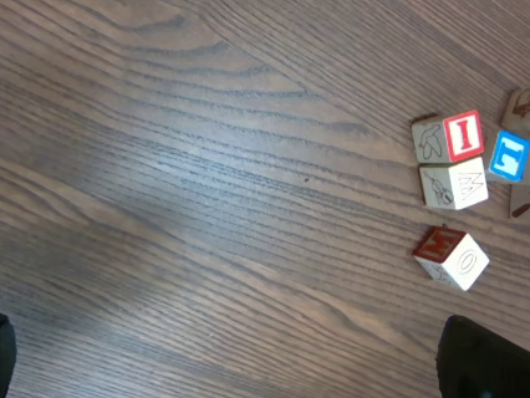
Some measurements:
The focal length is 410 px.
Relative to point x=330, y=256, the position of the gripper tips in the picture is lower.
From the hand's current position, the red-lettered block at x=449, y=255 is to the right.
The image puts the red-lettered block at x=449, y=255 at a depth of 274 mm.
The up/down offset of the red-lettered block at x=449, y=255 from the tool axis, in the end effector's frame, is 86 mm down.
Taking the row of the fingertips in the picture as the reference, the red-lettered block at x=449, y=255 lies above it.
